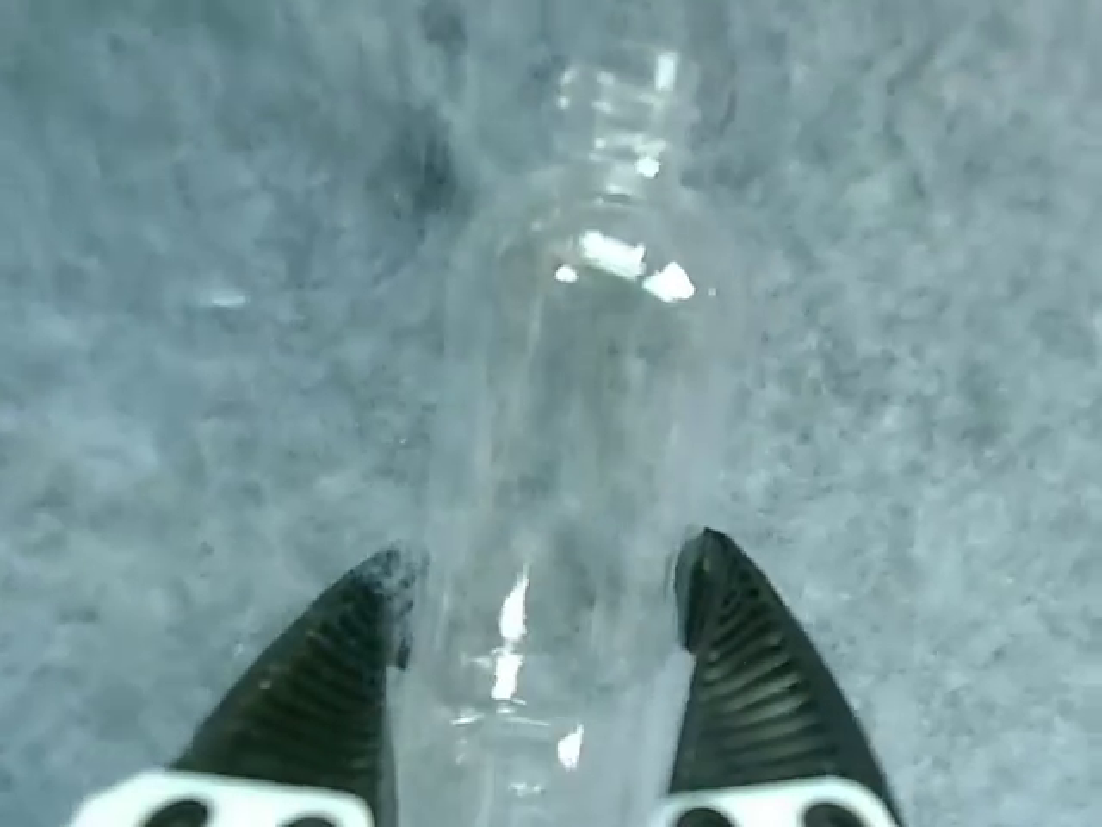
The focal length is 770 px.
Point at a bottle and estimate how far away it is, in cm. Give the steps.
Position in the image: (594, 305)
Opposite edges: (439, 421), (713, 452)
Size in pixels = sqrt((713 - 439)^2 + (452 - 421)^2) = 276 px
Real size: about 4.7 cm
Depth = focal length * real size / size in pixels = 770 * 4.7 / 276 = 13.1 cm
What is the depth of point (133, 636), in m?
0.129
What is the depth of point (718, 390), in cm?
13.4
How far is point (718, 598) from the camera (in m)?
0.108
